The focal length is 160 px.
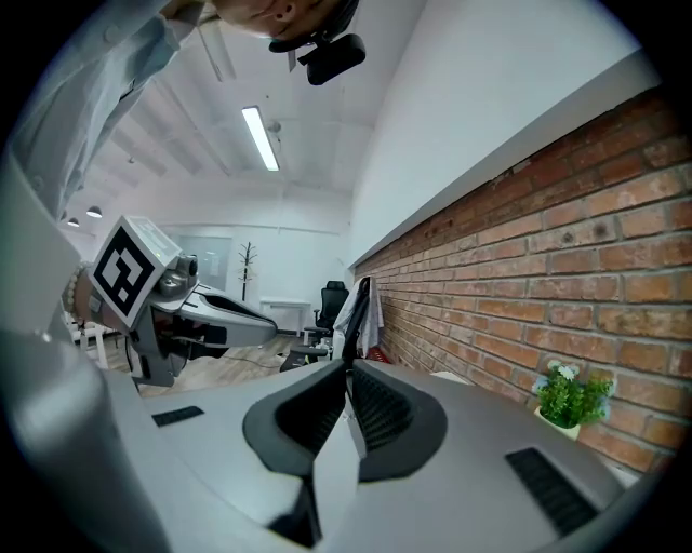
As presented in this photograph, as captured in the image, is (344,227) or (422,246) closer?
(422,246)

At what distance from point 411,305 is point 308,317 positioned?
2.204m

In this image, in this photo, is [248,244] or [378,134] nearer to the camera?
[378,134]

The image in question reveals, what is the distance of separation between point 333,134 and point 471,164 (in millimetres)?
2497

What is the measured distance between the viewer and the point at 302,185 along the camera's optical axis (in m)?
3.187

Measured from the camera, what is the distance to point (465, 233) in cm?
55.7

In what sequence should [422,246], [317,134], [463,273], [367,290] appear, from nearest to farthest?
[463,273]
[422,246]
[367,290]
[317,134]

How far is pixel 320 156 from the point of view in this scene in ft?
7.956

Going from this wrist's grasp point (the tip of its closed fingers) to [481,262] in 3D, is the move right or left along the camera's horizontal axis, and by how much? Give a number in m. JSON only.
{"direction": "right", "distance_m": 0.475}

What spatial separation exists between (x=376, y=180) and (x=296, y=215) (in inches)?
85.53

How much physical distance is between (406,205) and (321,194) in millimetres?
2942

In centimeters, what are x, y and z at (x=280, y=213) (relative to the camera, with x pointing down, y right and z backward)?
(-133.7, -139.9, -306.8)

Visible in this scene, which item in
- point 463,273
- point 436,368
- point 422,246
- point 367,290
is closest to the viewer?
point 463,273

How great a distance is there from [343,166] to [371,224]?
190.3cm

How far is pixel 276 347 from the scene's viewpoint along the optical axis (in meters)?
2.356

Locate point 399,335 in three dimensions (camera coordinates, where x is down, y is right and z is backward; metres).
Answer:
(0.389, 0.345, -1.035)

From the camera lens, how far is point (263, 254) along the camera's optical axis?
2947mm

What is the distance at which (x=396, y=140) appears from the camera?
95.4 centimetres

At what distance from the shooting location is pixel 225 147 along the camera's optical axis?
2.084m

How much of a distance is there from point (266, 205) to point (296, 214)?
2.290 ft

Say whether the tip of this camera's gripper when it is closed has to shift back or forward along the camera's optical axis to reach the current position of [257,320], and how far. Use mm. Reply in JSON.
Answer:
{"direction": "forward", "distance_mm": 61}

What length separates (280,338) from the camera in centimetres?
275.5

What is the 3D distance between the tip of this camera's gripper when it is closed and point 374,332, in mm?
1207

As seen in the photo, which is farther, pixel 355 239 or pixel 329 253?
pixel 329 253

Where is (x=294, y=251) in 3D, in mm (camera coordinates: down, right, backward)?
(-527, -1053, -3058)

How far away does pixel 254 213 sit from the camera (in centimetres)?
297.9

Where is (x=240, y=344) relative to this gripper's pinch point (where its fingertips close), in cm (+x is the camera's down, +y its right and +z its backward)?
(1.5, -10.4, -3.6)
